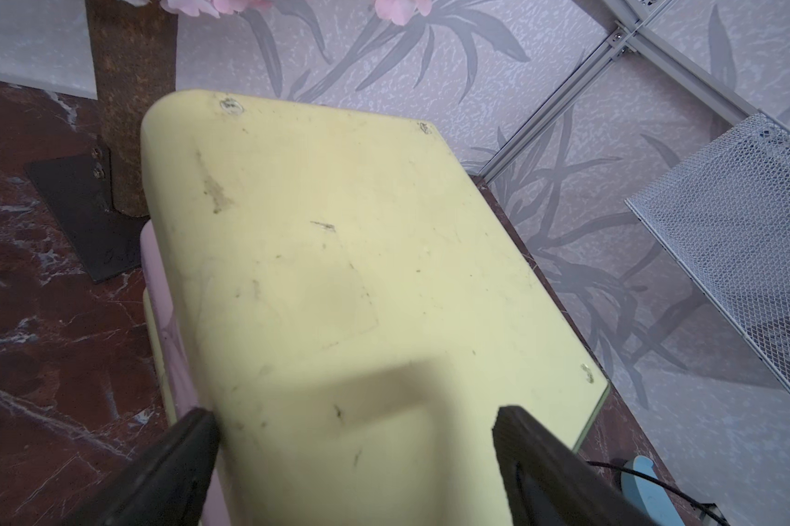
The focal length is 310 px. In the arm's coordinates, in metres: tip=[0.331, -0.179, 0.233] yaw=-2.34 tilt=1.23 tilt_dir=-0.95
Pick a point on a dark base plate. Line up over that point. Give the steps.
Dark base plate: pixel (102, 232)
Going straight down, the gripper lands at: (355, 423)
Gap right in the picture ≈ -0.165 m
Gap up in the picture ≈ 0.185 m
Picture right, in the arm's axes = (cos(yaw), sin(yaw)) = (cos(-2.34), sin(-2.34)) = (-0.696, -0.718)
Picture up, in the arm's axes = (-sin(yaw), cos(yaw)) = (0.718, -0.696)
Move = gap right · picture right + gap up · picture up = -0.165 · (-0.696, -0.718) + 0.185 · (0.718, -0.696) = (0.248, -0.010) m
Target = tip + move = (0.331, -0.179) + (0.248, -0.010) = (0.579, -0.189) m
Length of the move = √(0.248² + (-0.010)²) = 0.248 m
Already lined up (within 0.02 m)? 0.248 ≥ 0.02, so no
